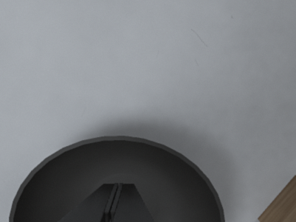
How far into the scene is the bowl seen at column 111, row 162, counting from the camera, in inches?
8.2

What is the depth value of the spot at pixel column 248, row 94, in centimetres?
20.3

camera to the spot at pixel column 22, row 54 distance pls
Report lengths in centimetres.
19.4

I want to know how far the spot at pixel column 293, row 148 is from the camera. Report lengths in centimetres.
21.4

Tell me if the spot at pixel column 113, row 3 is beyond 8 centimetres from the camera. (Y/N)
Y

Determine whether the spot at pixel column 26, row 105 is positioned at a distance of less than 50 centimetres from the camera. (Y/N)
Y

